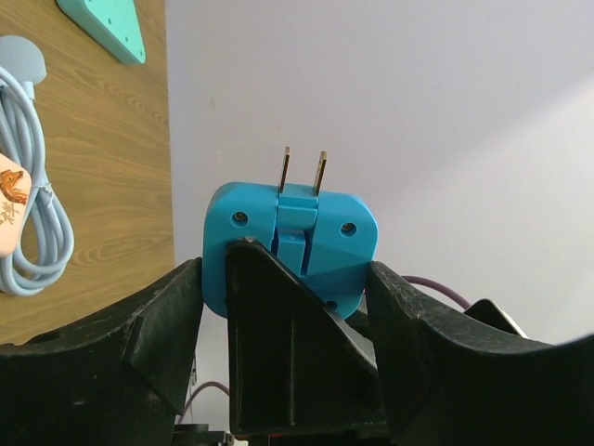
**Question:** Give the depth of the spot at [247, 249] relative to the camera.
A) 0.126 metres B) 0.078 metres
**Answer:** A

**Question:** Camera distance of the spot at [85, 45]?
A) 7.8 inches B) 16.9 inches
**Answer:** B

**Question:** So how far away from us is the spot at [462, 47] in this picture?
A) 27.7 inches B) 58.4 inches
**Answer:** A

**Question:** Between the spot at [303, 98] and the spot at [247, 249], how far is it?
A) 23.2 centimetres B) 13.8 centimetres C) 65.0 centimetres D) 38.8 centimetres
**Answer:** C

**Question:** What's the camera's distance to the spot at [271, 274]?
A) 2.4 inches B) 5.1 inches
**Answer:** B

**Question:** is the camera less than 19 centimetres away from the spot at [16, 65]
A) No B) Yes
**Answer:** A

